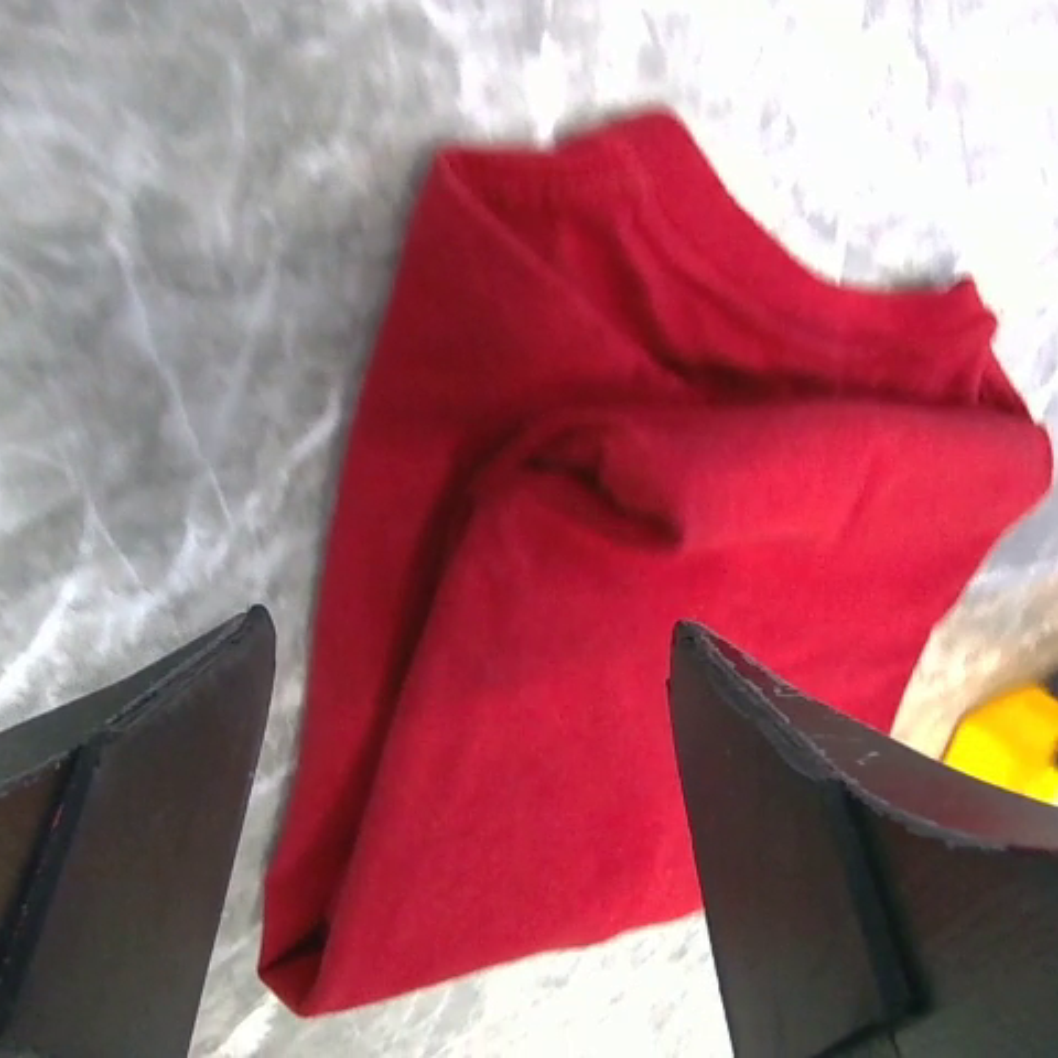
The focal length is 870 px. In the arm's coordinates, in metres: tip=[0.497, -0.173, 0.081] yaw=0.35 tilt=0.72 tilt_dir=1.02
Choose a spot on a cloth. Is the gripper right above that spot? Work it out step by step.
Cloth: at (631, 424)
Where the gripper would land: (326, 511)
Offset right in the image ≈ 0.061 m
Offset up in the image ≈ 0.018 m
Image right, in the arm's axes = (cos(yaw), sin(yaw)) = (cos(0.35), sin(0.35)) = (0.939, 0.343)
Image up, in the arm's axes = (-sin(yaw), cos(yaw)) = (-0.343, 0.939)
Move = offset right × image right + offset up × image up = 0.061 × (0.939, 0.343) + 0.018 × (-0.343, 0.939) = (0.051, 0.038) m
Goal = tip + move = (0.497, -0.173) + (0.051, 0.038) = (0.548, -0.135) m
Distance to move = √(0.051² + 0.038²) = 0.064 m
Lined up (within 0.02 m)? 0.064 ≥ 0.02, so no
